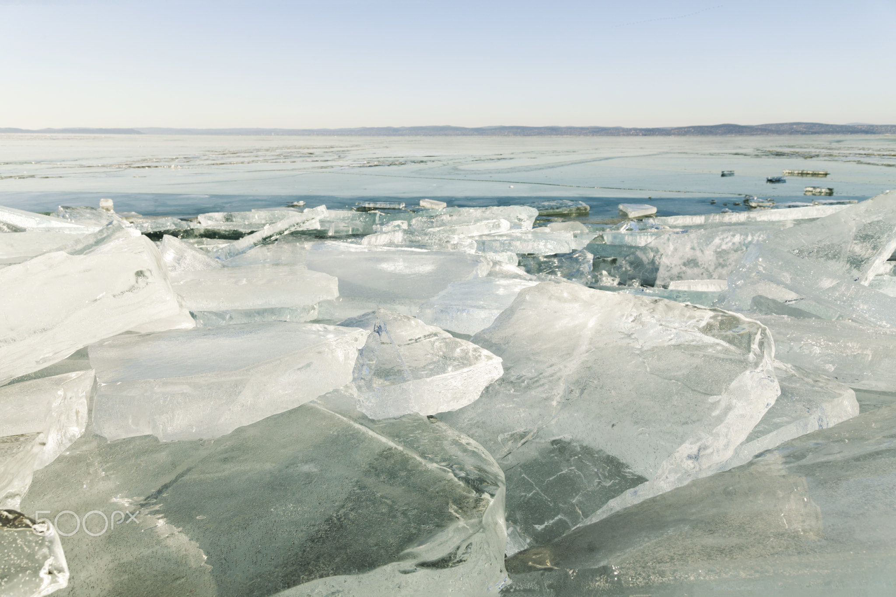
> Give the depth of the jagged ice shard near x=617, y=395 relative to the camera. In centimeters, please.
Roughly 119.4 centimeters.
